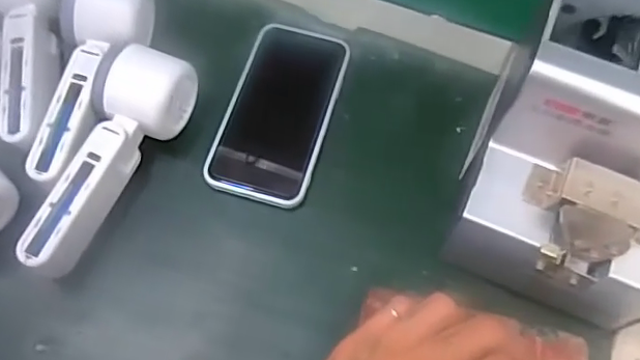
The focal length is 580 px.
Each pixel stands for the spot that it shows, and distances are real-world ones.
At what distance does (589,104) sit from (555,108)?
16 millimetres

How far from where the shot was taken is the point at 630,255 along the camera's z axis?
313mm

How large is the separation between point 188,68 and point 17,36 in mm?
119

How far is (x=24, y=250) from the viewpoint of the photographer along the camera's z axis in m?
0.342

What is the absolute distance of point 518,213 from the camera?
326mm

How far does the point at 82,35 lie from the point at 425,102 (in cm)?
25.2

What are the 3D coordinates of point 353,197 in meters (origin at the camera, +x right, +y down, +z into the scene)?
(0.024, 0.012, 0.410)

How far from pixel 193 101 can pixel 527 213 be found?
9.51 inches

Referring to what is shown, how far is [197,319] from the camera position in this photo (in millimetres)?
359

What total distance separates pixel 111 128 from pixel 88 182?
0.134 feet

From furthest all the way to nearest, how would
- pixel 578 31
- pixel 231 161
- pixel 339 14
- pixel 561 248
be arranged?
pixel 339 14
pixel 231 161
pixel 578 31
pixel 561 248

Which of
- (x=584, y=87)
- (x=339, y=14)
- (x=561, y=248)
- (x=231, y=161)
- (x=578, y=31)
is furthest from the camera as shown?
(x=339, y=14)

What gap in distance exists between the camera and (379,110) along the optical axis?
17.12 inches

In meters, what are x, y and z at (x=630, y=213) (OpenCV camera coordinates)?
(0.161, 0.017, 0.300)

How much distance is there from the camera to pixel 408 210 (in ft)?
1.345

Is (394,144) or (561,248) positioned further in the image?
(394,144)

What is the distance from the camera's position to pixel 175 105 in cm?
39.7

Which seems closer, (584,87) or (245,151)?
(584,87)

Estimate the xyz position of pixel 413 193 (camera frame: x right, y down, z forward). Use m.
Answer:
(0.067, 0.010, 0.416)

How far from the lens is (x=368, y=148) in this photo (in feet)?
1.398

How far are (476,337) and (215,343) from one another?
16.0cm

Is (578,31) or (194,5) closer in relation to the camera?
(578,31)

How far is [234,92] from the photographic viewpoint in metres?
0.427
